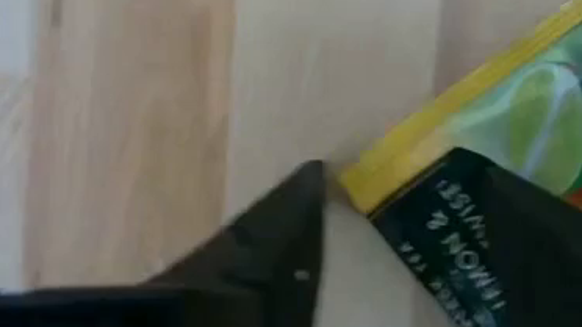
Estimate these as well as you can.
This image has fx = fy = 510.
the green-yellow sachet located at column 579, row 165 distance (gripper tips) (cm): 4
